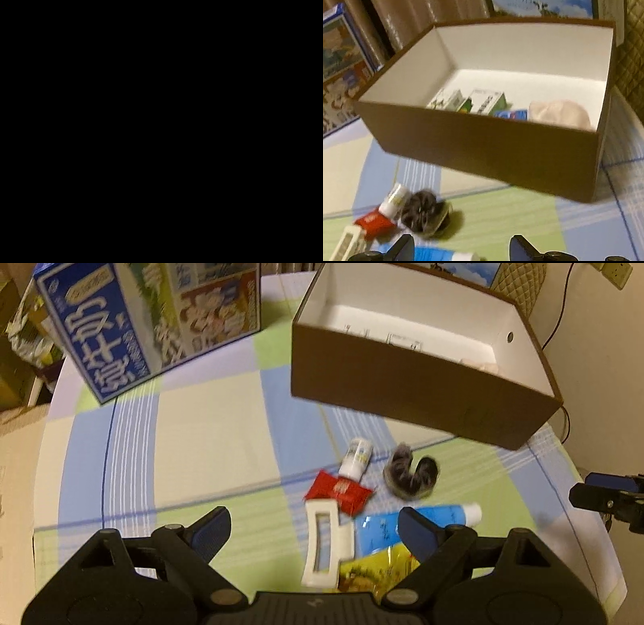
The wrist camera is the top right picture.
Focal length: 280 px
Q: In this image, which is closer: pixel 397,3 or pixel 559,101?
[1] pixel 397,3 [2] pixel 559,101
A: 2
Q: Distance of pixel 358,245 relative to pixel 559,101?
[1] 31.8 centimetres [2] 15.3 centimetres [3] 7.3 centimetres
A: 1
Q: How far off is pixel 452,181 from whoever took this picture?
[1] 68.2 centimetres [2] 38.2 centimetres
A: 2
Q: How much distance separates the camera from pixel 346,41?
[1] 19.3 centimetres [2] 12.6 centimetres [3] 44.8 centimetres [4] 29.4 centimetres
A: 3
